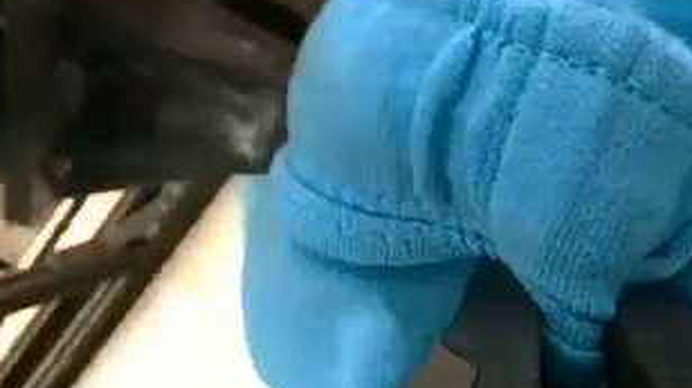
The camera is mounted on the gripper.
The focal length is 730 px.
What is the distance between the spot at <196, 28> and the spot at <434, 263>, measured point to point?
[A] 1.7 in [B] 2.9 in
B

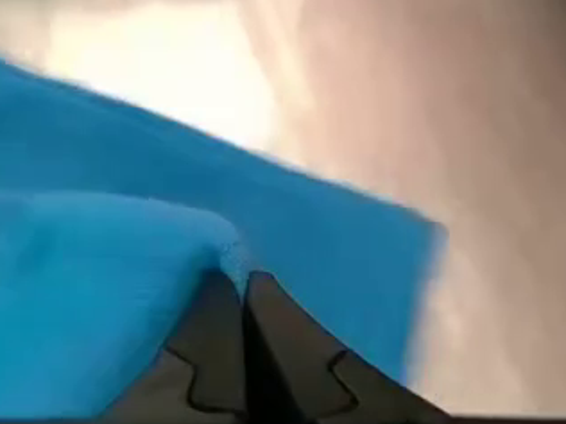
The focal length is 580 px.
What is the distance between the spot at <366, 0> and the spot at <454, 390>, measured point to point?
[A] 19.0 in [B] 5.3 in [C] 10.1 in
B

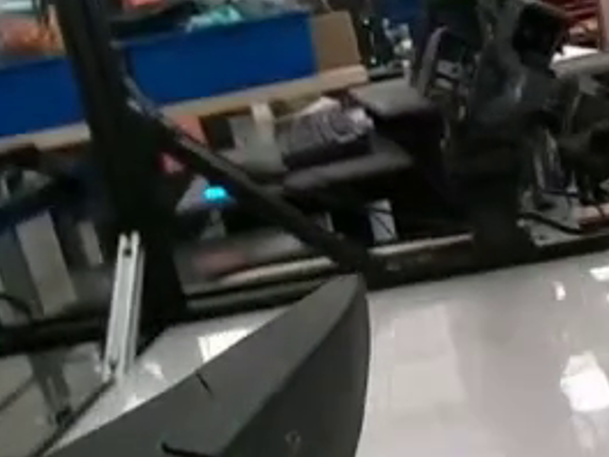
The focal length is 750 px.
What is the distance between the spot at <326, 146> and the spot at <199, 165>, measured point to point?
[A] 33.1 in [B] 20.9 in
B

